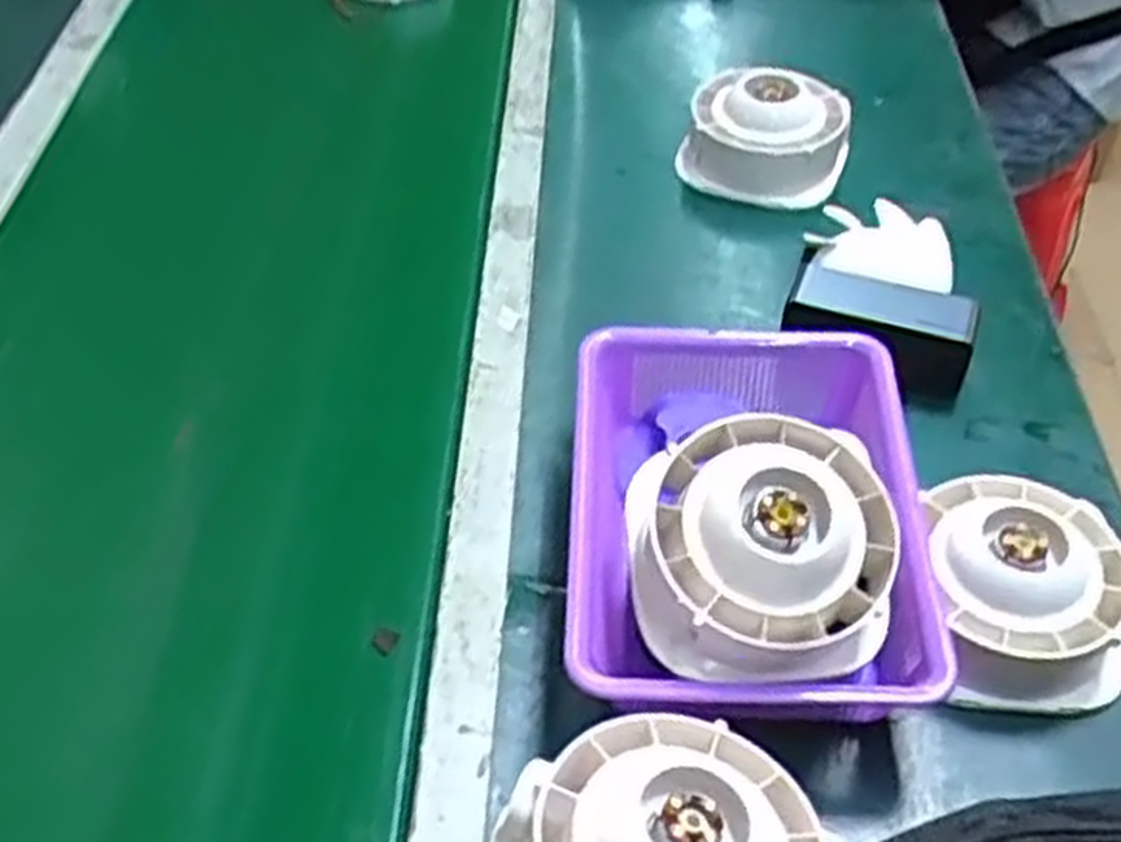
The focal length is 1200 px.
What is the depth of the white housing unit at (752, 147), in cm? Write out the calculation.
Opposite edges: (678, 149), (849, 149)
True size ~ 14.5 cm
Size in pixels = 849 - 678 = 171 px
Depth = focal length * true size / size in pixels = 1200 * 14.5 / 171 = 101.8 cm
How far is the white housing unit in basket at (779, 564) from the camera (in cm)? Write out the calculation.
Opposite edges: (626, 548), (900, 548)
True size ~ 14.7 cm
Size in pixels = 900 - 626 = 274 px
Depth = focal length * true size / size in pixels = 1200 * 14.7 / 274 = 64.4 cm
